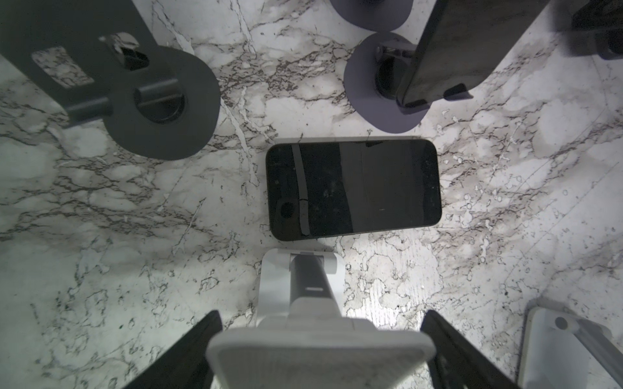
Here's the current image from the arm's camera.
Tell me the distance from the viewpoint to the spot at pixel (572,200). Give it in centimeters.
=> 21.7 cm
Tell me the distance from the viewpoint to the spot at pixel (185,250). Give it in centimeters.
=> 16.6 cm
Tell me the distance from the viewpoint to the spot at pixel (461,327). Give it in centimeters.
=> 19.4 cm
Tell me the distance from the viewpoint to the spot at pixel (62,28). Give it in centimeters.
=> 9.4 cm
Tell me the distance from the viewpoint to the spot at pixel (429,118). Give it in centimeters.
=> 20.0 cm
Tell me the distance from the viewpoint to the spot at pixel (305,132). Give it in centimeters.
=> 18.4 cm
